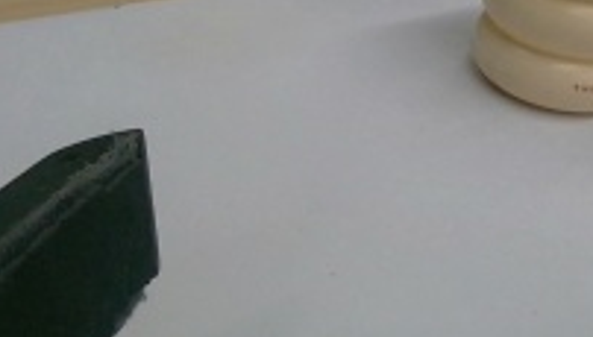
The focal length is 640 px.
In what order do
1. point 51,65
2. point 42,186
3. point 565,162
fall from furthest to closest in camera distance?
point 51,65 → point 565,162 → point 42,186

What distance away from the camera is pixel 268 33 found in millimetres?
390

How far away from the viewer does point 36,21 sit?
39.5 centimetres

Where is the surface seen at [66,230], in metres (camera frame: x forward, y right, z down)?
(0.073, -0.024, 0.006)

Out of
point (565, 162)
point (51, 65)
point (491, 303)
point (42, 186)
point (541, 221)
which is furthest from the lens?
point (51, 65)

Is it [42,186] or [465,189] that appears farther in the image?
[465,189]

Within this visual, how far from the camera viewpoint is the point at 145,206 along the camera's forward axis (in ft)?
0.291

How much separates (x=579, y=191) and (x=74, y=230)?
25.4 cm

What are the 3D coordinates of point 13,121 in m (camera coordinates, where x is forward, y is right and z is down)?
(0.314, -0.126, -0.022)

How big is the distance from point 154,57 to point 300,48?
82 mm

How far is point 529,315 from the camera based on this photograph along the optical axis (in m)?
0.225

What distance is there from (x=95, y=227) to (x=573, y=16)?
273 mm

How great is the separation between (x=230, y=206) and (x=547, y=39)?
172mm

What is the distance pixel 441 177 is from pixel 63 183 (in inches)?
8.98

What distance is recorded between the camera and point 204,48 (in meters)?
0.374

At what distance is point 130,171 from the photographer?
85 millimetres

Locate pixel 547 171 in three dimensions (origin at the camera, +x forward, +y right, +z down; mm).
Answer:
(290, 119, 2)

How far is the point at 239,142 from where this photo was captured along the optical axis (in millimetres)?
304

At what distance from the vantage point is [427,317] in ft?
0.738

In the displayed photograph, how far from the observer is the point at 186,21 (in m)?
0.400

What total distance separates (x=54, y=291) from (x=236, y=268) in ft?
0.569

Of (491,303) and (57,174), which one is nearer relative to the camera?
(57,174)

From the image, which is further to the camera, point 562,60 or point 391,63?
point 391,63
